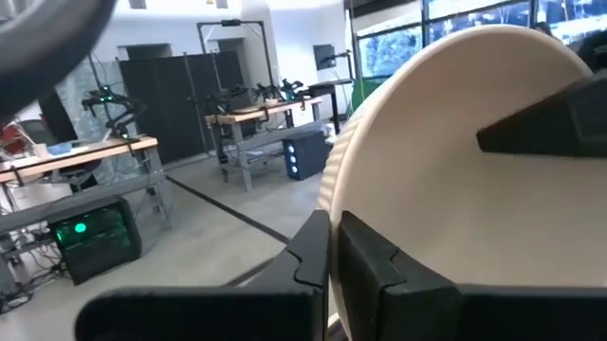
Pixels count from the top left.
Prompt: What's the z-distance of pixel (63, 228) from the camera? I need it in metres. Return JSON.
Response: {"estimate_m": 1.988}

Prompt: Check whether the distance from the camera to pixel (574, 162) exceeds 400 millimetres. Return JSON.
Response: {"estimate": false}

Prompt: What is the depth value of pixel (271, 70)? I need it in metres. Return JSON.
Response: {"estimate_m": 4.377}

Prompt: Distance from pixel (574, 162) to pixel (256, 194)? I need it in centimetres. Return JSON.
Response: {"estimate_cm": 316.7}

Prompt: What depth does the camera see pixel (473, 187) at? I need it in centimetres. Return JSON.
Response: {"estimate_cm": 15.8}

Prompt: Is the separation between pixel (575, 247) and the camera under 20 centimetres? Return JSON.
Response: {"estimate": true}

